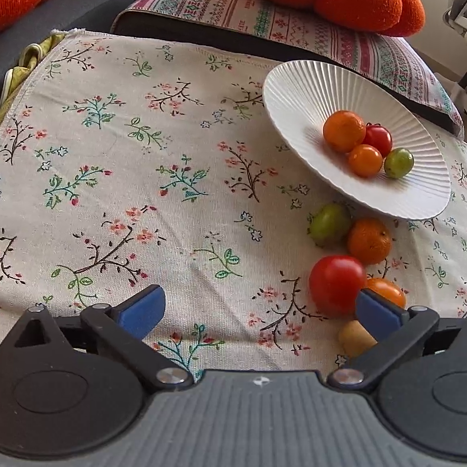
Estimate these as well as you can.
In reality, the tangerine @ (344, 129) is 3.7 centimetres wide.
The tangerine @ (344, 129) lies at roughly 25.6 centimetres from the camera.
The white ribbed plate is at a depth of 28.3 centimetres.
